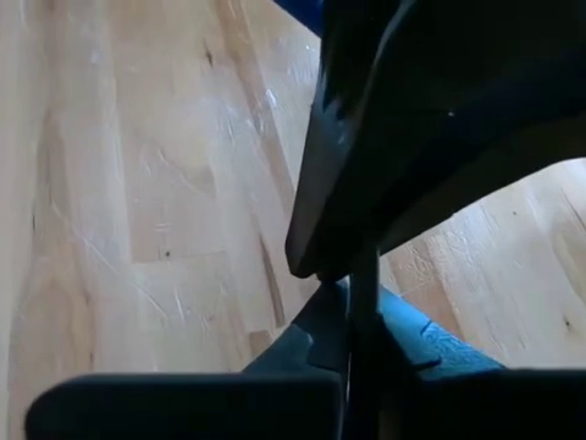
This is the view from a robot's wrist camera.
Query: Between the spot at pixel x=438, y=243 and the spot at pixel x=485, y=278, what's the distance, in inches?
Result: 1.4 inches
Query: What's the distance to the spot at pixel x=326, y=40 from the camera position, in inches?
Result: 3.1 inches
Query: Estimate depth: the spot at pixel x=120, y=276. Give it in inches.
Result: 7.0 inches
